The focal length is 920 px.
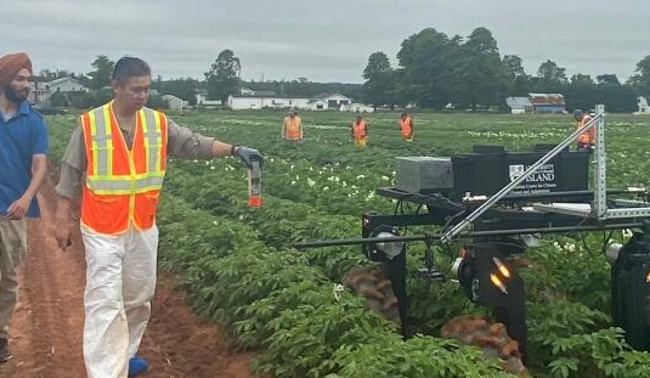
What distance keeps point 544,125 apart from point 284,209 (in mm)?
40904

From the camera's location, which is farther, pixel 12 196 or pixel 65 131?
pixel 65 131

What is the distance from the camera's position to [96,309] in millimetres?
5752

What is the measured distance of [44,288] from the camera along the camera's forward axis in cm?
927

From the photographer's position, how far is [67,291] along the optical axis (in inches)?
362

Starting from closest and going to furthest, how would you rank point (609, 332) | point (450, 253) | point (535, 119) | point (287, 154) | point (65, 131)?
point (609, 332), point (450, 253), point (287, 154), point (65, 131), point (535, 119)

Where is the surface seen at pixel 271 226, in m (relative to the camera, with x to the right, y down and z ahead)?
(-0.58, 0.41, 9.98)

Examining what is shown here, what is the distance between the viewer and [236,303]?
7.42m

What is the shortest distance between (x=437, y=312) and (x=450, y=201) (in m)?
0.93

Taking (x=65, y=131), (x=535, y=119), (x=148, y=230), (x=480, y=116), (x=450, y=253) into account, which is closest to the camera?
(x=148, y=230)

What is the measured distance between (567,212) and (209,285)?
4012 millimetres

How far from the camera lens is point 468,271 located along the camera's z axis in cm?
580

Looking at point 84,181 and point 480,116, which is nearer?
point 84,181

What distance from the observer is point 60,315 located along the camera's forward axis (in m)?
8.15

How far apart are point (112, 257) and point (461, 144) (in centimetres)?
2664

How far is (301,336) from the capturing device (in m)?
5.56

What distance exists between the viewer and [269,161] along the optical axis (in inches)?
788

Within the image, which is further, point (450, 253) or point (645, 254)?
point (450, 253)

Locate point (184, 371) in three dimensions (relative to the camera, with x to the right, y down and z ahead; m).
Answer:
(-1.02, 1.32, 6.67)

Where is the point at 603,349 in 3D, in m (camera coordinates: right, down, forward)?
(1.54, 0.89, 5.02)

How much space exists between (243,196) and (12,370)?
21.0 ft

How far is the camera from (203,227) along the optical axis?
9947mm

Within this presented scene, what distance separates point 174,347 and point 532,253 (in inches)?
115
